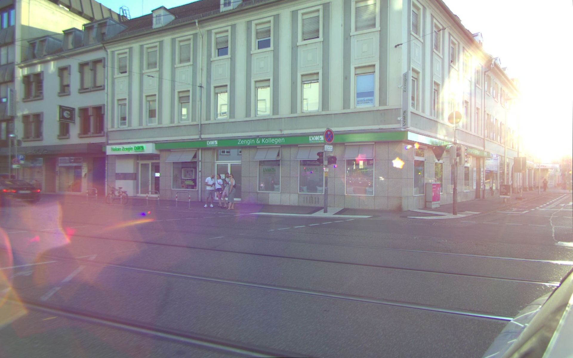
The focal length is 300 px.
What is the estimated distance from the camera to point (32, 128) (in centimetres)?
2603

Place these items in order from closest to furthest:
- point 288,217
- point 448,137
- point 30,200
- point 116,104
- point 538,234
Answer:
point 538,234, point 288,217, point 30,200, point 448,137, point 116,104

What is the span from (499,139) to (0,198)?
36.9 metres

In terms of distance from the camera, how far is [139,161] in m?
21.3

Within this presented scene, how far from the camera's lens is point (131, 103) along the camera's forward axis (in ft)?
69.9

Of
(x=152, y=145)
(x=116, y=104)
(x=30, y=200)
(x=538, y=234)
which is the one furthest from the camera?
(x=116, y=104)

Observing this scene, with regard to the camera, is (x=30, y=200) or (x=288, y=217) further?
(x=30, y=200)

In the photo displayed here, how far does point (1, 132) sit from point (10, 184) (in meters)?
18.9

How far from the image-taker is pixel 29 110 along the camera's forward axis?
26275 mm

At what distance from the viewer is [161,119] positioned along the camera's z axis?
20.2 metres

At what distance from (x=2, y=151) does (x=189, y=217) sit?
24.9m

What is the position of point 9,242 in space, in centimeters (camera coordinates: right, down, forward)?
(-601, 142, 653)

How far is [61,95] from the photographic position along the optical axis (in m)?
24.4

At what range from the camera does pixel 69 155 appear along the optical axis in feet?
78.4

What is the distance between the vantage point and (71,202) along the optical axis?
18.3 meters

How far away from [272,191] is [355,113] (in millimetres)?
6085

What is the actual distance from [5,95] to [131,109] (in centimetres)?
1696

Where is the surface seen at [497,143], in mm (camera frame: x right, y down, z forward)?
(19798, -2809, 27244)

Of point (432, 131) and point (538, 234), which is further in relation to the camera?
point (432, 131)

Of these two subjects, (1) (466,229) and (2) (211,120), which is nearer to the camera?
(1) (466,229)

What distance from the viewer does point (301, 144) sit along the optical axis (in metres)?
16.0

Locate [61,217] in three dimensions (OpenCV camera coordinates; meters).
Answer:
(-8.00, 1.44, 10.70)

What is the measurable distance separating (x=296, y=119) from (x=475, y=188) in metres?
15.4
